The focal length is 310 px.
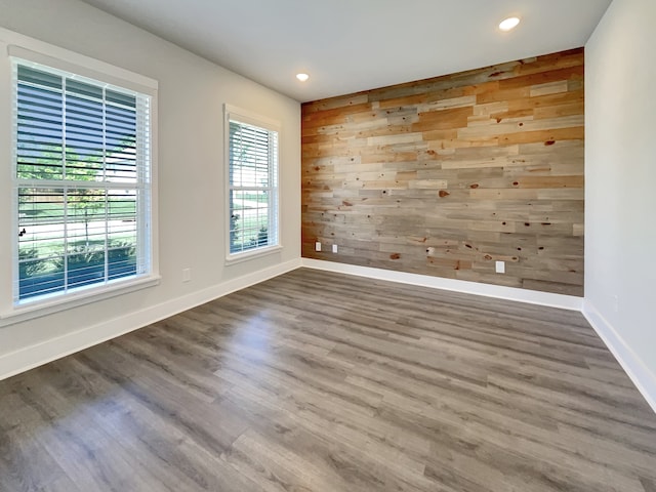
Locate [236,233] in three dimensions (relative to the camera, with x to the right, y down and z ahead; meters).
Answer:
(-1.17, -0.16, 3.95)

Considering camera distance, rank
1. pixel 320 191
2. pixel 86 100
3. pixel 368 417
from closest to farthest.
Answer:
pixel 368 417
pixel 86 100
pixel 320 191

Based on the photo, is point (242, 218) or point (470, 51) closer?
point (470, 51)

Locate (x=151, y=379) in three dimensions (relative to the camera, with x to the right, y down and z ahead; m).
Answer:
(-1.15, 0.87, 2.02)

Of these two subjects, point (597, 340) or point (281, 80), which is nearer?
point (597, 340)

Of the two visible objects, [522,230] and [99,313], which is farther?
[522,230]

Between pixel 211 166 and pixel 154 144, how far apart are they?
0.69 m

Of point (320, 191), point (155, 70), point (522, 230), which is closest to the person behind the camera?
point (155, 70)

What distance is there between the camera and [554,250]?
334 centimetres

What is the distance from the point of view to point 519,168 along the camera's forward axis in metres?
3.45

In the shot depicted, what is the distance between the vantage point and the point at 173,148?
3.08 meters

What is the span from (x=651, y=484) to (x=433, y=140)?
352cm

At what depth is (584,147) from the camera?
3121 millimetres

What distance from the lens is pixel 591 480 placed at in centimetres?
128

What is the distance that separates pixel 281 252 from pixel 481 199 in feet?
9.31

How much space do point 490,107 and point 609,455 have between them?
338cm

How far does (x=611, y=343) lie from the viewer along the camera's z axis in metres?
2.42

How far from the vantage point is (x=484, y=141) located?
142 inches

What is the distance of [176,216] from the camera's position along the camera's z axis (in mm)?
3170

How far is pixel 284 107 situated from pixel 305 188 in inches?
49.0

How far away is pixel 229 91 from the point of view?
11.9ft

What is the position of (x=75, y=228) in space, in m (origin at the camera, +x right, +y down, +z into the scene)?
(-1.94, -0.14, 2.37)

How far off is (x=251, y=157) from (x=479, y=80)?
2910mm
